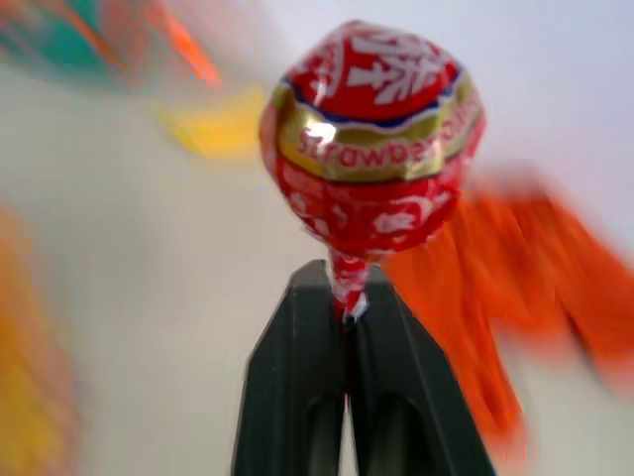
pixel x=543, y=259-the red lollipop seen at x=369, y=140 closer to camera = The red lollipop seen at x=369, y=140
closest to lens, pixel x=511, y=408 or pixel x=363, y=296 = Pixel x=363, y=296
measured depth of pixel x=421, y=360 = 63 millimetres
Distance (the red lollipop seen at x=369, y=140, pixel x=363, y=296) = 28 millimetres
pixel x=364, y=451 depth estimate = 62 millimetres
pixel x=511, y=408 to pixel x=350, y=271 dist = 384 millimetres
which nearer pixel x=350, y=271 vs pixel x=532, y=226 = Pixel x=350, y=271
